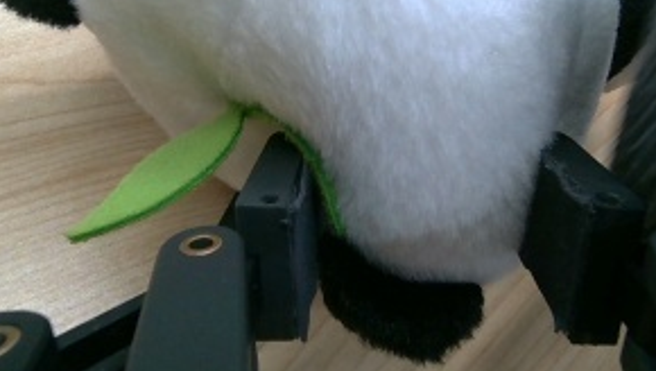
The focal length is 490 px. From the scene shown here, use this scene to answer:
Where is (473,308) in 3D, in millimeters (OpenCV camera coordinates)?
(27, 23, 91)

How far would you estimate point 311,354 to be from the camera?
14.1cm

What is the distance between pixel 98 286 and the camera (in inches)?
5.20

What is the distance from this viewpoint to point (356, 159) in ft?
0.267

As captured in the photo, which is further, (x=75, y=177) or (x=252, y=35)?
(x=75, y=177)

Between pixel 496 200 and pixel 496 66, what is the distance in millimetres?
23

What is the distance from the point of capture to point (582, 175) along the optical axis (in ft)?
0.247

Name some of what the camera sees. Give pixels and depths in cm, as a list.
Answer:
- green felt leaf (152, 182): 8.4 cm

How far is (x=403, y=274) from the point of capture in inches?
3.56

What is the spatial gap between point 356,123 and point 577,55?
0.043 m

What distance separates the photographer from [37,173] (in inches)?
5.51

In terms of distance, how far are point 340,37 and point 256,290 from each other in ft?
0.133

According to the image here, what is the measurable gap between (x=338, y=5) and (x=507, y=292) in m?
0.135

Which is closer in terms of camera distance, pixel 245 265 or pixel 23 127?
pixel 245 265

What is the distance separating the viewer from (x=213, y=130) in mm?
92

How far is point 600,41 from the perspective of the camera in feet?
0.276

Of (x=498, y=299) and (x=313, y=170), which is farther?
(x=498, y=299)

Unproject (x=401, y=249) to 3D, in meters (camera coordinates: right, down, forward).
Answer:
(0.013, 0.011, 0.086)
